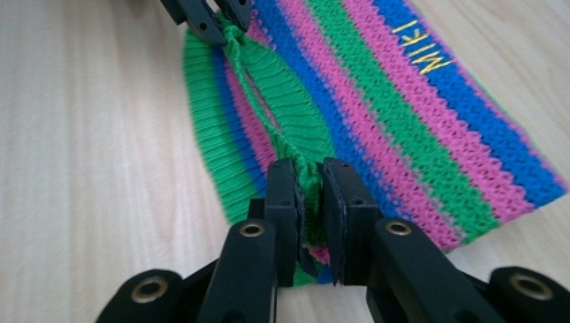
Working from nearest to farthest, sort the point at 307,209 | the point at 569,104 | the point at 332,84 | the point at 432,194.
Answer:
1. the point at 307,209
2. the point at 432,194
3. the point at 332,84
4. the point at 569,104

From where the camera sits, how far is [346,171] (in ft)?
0.298

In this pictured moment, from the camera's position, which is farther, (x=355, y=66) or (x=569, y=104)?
(x=569, y=104)

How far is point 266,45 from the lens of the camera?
165mm

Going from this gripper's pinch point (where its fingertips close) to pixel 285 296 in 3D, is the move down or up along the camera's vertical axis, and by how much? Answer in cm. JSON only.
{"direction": "down", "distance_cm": 4.8}

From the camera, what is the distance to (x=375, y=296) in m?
0.069

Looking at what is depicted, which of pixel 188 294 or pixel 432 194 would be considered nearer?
pixel 188 294

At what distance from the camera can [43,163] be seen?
13.9cm

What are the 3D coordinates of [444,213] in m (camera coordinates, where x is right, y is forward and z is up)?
(0.062, 0.114, -0.020)

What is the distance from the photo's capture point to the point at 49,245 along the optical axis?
123 millimetres

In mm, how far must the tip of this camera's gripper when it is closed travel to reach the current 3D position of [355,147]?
28

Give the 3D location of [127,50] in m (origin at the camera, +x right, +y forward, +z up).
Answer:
(-0.092, 0.170, 0.065)

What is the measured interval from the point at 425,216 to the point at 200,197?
0.310 feet

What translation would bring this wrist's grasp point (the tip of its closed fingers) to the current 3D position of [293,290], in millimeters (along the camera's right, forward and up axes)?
(-5, 7, -46)

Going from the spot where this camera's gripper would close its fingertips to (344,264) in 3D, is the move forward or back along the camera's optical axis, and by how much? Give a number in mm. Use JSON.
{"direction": "back", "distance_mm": 37}

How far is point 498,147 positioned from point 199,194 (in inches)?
5.07

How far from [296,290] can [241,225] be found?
0.064 meters

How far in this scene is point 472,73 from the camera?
0.176 meters

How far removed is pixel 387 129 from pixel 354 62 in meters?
0.040

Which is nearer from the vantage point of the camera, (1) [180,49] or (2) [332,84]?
(2) [332,84]

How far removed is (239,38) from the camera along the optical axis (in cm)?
14.7

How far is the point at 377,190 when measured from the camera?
11.2 cm

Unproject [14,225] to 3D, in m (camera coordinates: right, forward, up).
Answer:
(-0.118, 0.126, -0.028)

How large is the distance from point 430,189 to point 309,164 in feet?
0.180

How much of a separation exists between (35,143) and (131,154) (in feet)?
0.159

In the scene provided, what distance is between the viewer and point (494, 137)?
119 millimetres

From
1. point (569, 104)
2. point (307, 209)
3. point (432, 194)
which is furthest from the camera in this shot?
point (569, 104)
